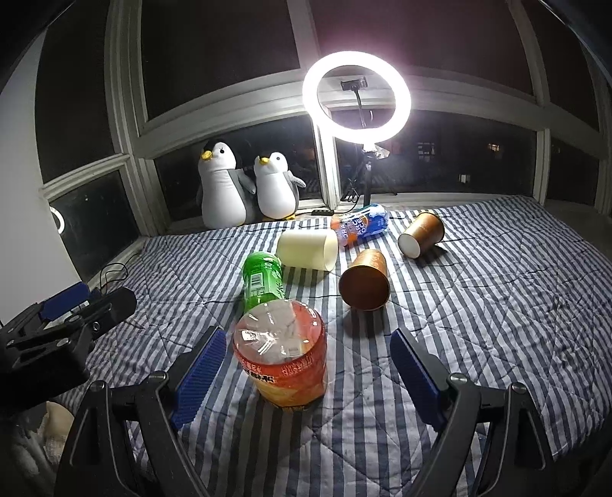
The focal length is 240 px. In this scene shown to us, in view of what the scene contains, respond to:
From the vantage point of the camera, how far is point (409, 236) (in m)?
0.403

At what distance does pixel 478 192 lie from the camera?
68.8cm

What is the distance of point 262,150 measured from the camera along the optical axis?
71.4 centimetres

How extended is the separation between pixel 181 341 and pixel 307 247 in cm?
26.8

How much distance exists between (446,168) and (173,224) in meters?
1.095

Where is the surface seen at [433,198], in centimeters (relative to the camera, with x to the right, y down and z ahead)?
(43.3, -22.7, 70.4)

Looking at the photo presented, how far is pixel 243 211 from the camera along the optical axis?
703mm

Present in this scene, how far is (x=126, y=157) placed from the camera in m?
0.648

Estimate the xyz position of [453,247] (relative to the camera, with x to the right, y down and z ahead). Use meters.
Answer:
(0.313, -0.039, 0.433)

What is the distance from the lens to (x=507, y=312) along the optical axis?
10.33 inches

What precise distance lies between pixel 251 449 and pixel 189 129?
854 mm

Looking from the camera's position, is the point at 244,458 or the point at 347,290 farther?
the point at 347,290

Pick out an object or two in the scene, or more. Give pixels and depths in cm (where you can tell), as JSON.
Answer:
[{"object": "striped bedspread", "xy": [478, 306], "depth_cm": 29.0}, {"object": "ring light", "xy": [355, 97]}, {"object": "green cup", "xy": [262, 281], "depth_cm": 33.9}, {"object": "blue-orange bottle", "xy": [359, 223], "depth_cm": 48.4}, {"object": "orange plastic cup", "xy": [285, 363], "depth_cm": 17.4}, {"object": "cream cup", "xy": [308, 250], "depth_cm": 41.0}]

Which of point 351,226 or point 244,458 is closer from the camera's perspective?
point 244,458

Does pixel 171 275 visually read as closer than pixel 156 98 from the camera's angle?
Yes

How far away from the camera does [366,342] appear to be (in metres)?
0.286

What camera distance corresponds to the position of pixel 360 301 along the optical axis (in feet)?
1.111

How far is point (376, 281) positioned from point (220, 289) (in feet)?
0.961
